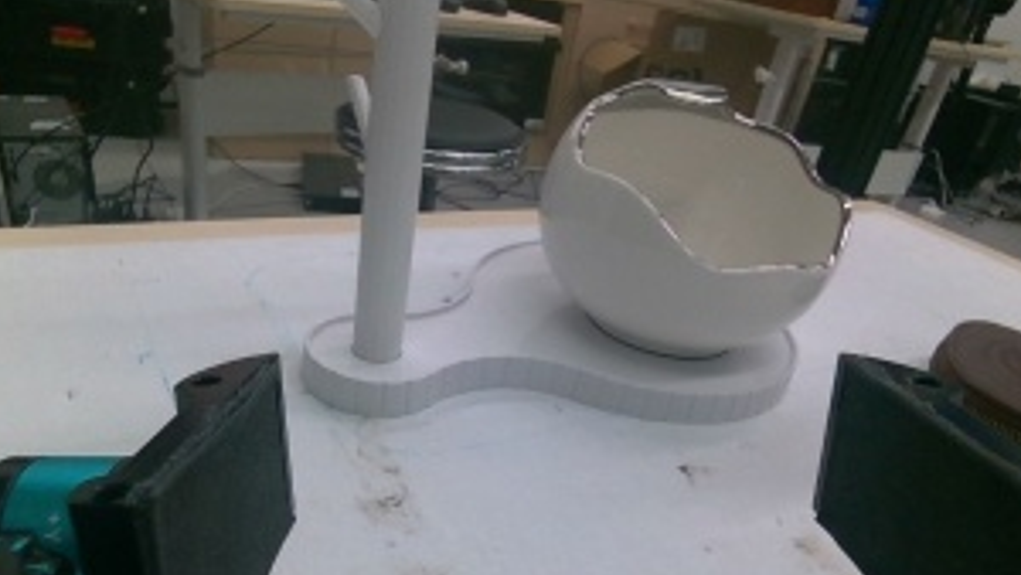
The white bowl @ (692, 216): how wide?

That'd be about 12.2 cm.

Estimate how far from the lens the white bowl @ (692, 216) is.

38.4 cm or so.

